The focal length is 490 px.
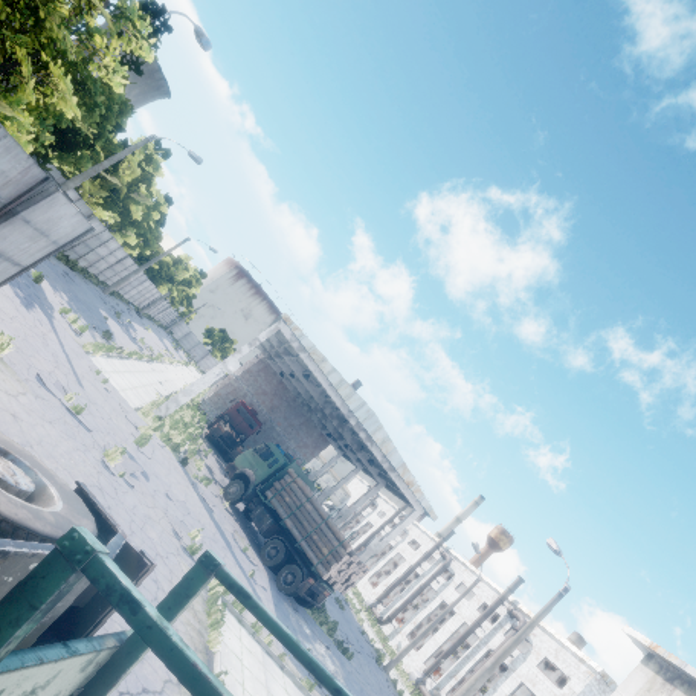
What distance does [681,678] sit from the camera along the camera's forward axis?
1045cm

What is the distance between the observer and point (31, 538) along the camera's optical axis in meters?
2.48

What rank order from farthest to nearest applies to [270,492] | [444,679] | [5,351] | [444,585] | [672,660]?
[444,585], [444,679], [270,492], [5,351], [672,660]

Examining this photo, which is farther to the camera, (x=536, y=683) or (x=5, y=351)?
(x=536, y=683)

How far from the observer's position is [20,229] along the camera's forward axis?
10859 mm

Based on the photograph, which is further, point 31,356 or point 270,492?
point 270,492

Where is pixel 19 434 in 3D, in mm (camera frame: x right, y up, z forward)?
(-6826, -1865, 10501)

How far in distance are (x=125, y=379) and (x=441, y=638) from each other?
36203 millimetres

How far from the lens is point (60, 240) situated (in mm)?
12498

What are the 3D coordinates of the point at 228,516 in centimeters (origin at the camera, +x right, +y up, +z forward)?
(-561, -812, 2301)

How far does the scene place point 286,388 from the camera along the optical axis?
4651 cm

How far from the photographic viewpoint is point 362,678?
23.3m

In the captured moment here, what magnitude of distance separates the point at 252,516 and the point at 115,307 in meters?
28.4

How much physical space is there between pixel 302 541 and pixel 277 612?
4.16 metres

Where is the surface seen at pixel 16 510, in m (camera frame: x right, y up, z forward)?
(-1.68, -0.84, 2.54)

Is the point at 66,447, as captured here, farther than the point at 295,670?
No

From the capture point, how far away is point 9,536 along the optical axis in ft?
7.94

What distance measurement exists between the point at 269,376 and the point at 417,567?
27489 mm

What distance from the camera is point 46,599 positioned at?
1.74 metres

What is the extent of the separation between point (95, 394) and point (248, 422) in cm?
2802

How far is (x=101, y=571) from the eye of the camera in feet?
5.79

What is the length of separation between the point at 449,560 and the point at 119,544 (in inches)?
2084

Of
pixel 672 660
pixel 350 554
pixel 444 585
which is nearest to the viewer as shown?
pixel 672 660
